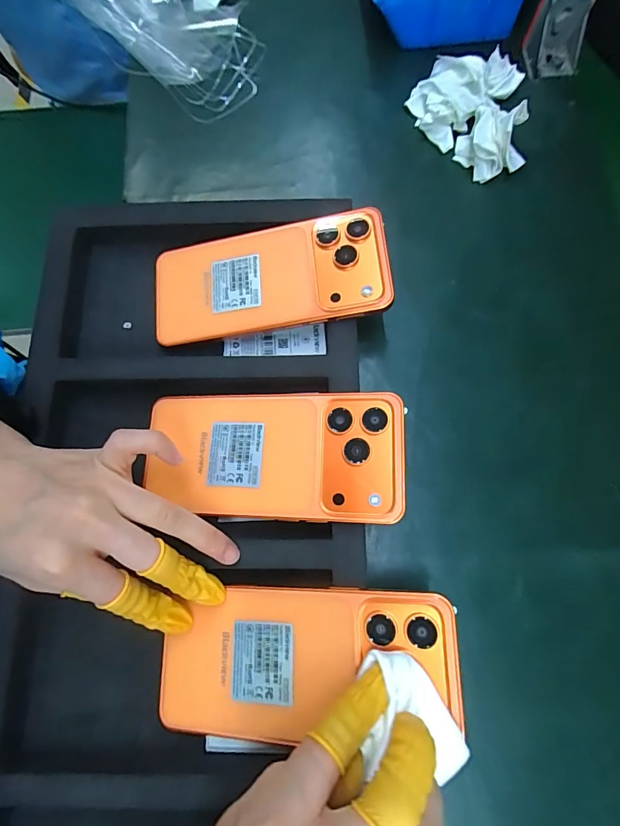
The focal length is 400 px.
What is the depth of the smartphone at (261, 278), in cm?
27.9
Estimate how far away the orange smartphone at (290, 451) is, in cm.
24.8
